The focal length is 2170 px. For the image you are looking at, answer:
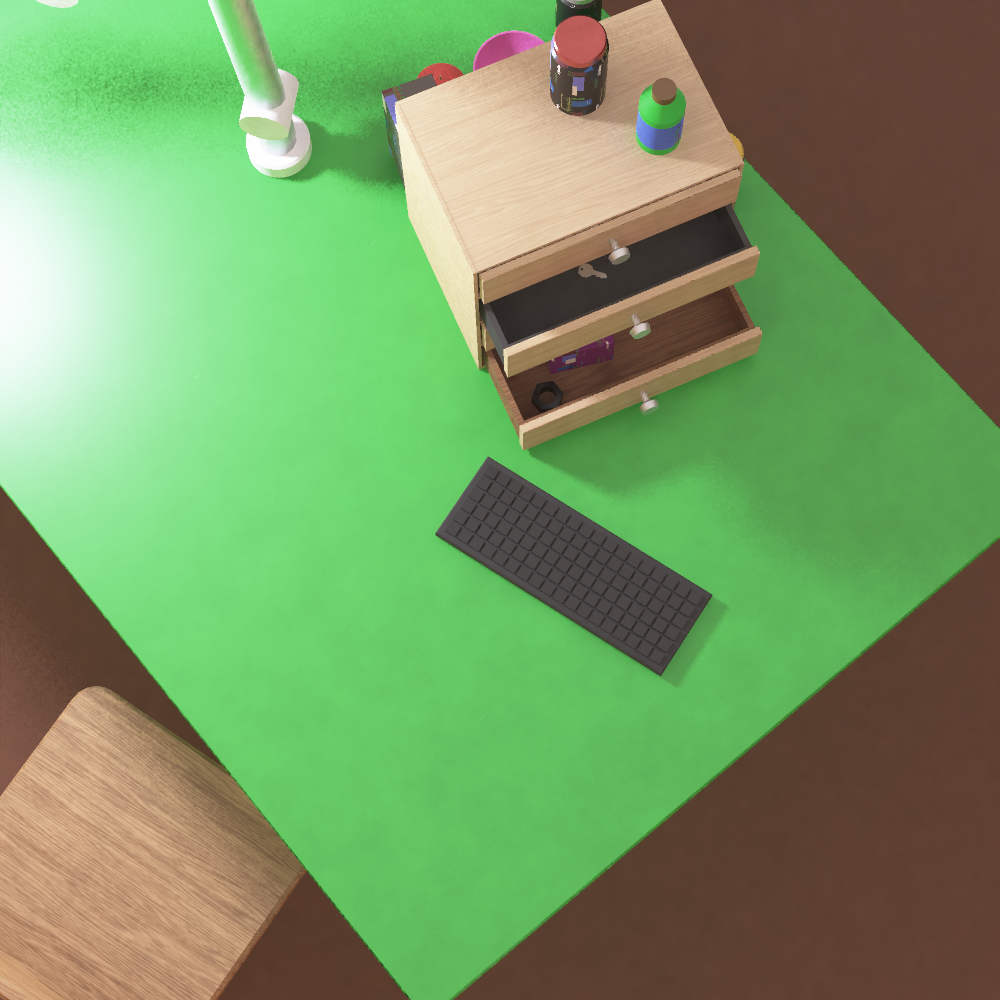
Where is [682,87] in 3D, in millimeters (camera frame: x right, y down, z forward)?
(230, -521, 2736)

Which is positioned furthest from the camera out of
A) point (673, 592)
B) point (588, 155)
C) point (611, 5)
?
point (611, 5)

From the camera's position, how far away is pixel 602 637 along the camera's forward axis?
287.6cm

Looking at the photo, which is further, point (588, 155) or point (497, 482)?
point (497, 482)

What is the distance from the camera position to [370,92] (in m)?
3.121

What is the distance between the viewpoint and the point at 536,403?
9.689 ft

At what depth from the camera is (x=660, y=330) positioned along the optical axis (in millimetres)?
3003

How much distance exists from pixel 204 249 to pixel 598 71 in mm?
706

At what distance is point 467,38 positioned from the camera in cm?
314.3

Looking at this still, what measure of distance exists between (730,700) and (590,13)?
988 mm

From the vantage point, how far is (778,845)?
143.51 inches

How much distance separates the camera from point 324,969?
3.595m

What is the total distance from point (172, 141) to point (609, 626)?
0.944 meters

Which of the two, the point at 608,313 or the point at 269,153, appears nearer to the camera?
the point at 608,313

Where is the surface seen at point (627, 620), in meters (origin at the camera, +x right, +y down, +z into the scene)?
(0.169, 0.160, 2.878)

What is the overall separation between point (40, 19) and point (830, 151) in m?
1.536

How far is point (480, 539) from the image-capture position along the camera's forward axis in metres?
2.912

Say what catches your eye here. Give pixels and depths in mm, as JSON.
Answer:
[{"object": "bottle", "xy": [660, 117], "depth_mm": 2622}, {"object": "nut", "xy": [546, 388], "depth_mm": 2967}]
